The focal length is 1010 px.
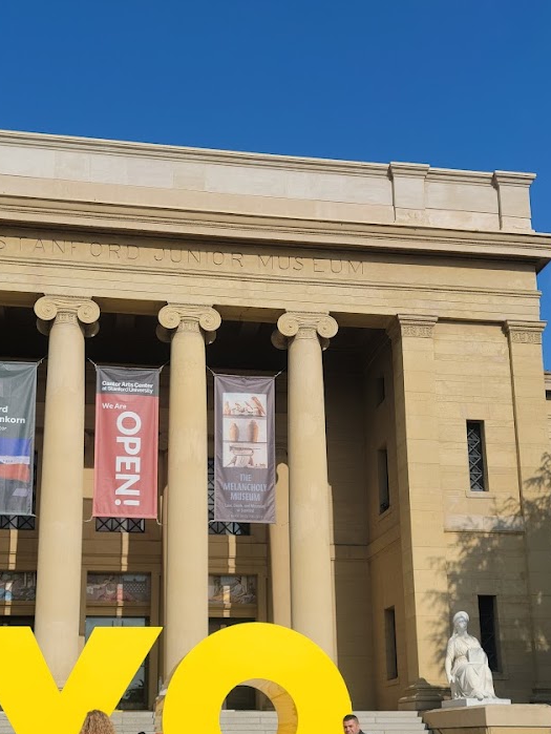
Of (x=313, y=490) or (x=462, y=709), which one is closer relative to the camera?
(x=462, y=709)

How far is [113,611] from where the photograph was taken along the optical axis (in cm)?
3263

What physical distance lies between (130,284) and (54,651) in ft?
35.6

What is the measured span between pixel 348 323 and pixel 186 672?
2080cm

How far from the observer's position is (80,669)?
12295 mm

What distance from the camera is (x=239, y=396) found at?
28363 millimetres

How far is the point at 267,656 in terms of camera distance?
1249cm

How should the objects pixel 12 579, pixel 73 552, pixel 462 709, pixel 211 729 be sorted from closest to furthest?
pixel 211 729, pixel 462 709, pixel 73 552, pixel 12 579

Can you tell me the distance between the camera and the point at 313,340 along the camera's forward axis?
30360 millimetres

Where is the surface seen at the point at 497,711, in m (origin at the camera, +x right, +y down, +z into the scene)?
(4.71, 7.25, 20.80)

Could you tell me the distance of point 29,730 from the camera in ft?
39.8

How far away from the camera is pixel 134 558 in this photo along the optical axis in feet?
109

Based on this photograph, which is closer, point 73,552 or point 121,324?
point 73,552

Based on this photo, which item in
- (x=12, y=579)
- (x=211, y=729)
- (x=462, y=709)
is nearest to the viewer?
(x=211, y=729)

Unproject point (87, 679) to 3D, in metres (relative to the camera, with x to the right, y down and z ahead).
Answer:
(-2.36, 3.91, 12.26)

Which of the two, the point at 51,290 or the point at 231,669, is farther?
the point at 51,290

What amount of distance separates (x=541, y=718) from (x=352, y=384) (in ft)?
54.9

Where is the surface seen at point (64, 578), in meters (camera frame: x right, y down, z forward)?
(-5.64, 5.61, 26.38)

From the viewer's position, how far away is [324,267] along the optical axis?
103ft

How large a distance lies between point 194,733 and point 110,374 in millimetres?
17189

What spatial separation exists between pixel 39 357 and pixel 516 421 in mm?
16037

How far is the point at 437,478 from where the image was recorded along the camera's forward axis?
29.6 metres

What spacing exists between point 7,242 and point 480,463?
15405 mm
